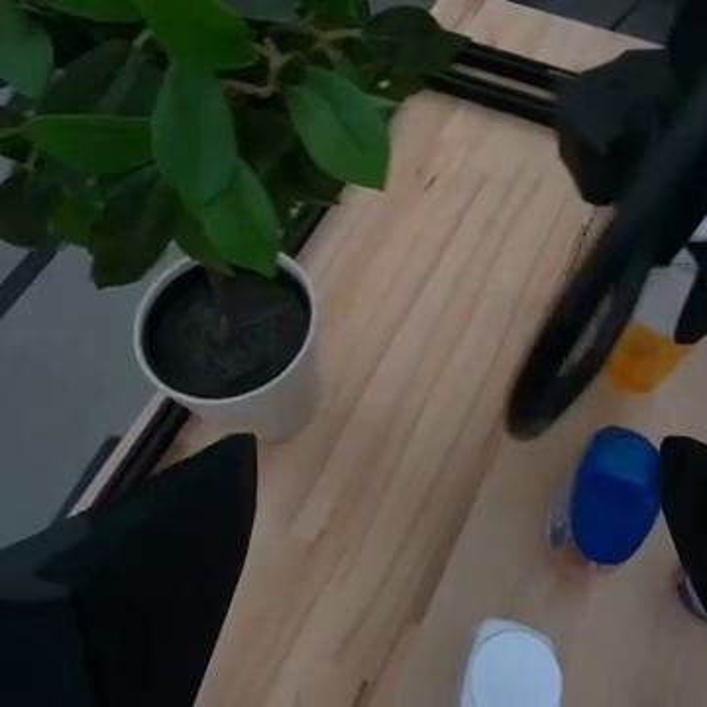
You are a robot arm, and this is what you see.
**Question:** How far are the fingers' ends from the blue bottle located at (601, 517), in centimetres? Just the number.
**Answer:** 20.7

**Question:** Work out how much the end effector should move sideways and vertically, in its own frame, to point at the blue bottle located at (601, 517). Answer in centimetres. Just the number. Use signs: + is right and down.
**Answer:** 7.7, 11.4

